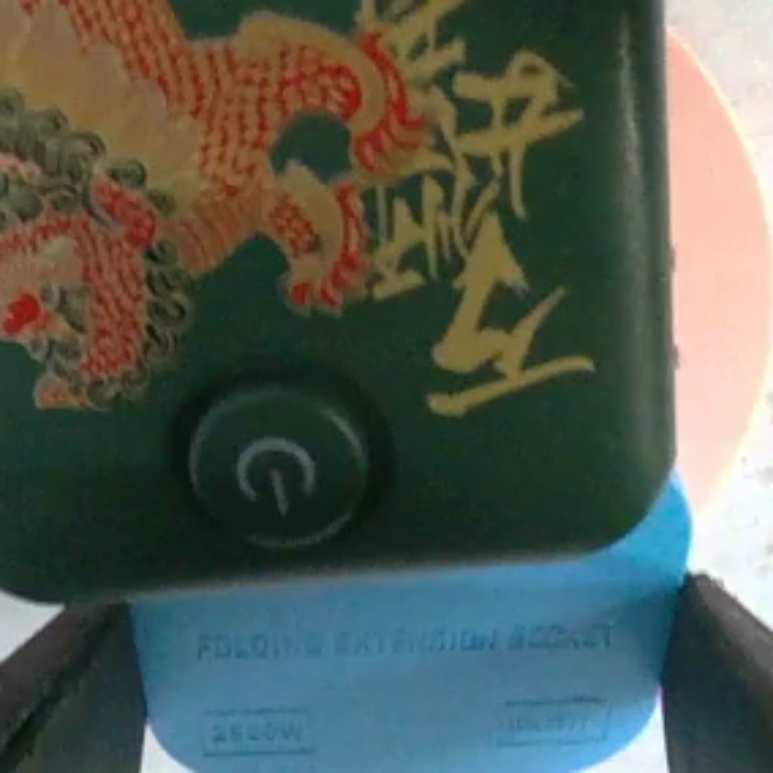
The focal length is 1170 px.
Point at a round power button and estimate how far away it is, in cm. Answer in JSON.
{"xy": [278, 450], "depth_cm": 7.9}
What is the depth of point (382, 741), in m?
0.142
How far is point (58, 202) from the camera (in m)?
0.073
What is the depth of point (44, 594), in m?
0.087
